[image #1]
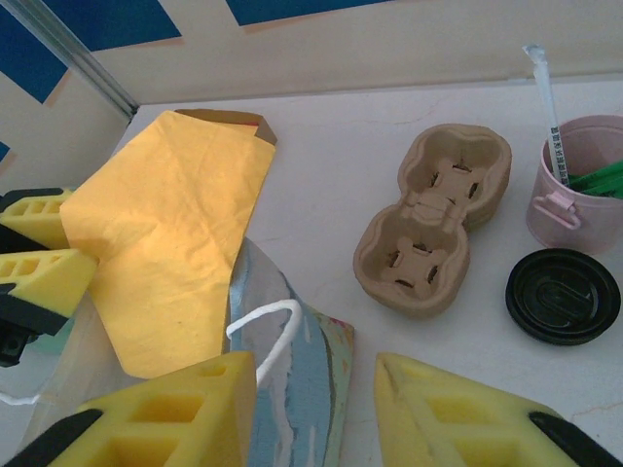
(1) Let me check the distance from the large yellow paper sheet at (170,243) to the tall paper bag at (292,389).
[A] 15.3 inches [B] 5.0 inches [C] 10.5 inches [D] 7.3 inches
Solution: [B] 5.0 inches
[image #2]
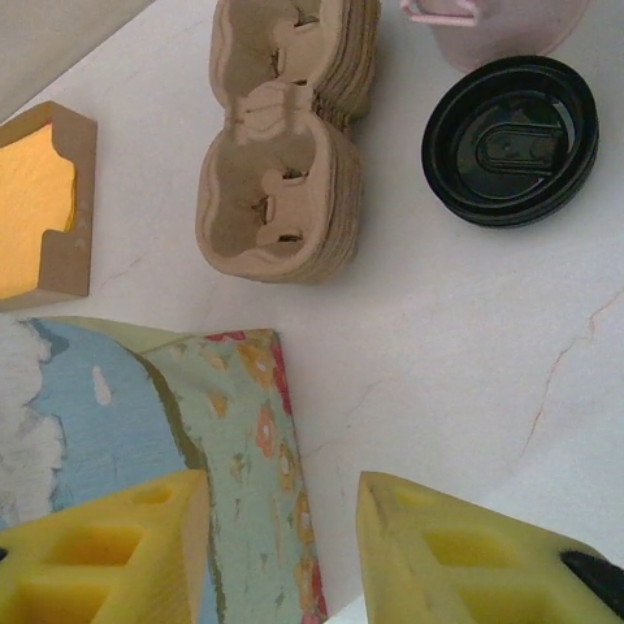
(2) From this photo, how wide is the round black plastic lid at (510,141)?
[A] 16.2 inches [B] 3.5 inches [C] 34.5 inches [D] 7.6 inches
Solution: [B] 3.5 inches
